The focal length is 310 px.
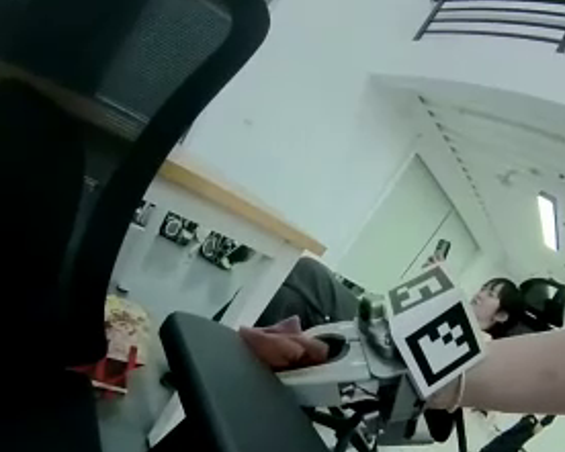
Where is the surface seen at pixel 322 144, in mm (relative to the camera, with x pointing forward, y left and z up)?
(3205, -397, 823)

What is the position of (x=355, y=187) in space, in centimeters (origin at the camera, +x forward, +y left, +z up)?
(357.7, -81.0, 44.9)

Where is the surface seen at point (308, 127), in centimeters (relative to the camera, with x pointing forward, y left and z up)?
(306.7, -24.6, 94.4)

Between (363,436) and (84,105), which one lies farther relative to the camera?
(363,436)

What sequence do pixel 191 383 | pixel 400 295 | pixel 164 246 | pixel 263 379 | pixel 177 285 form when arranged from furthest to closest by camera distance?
1. pixel 164 246
2. pixel 177 285
3. pixel 400 295
4. pixel 263 379
5. pixel 191 383

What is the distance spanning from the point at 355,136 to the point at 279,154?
0.875 metres

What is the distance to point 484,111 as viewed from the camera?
8.993 feet

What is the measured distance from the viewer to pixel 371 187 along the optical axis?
368.7 cm

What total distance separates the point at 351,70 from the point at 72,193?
10.639 ft

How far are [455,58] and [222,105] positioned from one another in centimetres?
199.8

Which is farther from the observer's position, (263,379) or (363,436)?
(363,436)

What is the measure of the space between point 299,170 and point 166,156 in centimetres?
289.3

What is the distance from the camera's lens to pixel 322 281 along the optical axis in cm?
97.6

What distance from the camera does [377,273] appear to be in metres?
4.359

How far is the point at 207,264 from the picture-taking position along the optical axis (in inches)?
101.69

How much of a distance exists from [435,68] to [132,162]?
3.043 meters

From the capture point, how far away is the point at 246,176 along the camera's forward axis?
296.2cm

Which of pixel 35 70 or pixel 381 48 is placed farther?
pixel 381 48

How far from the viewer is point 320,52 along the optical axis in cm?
285.3

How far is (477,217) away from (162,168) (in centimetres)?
548.4

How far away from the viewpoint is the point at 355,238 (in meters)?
3.863

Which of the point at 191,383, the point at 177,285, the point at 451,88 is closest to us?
the point at 191,383

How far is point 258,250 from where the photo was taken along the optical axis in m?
0.554
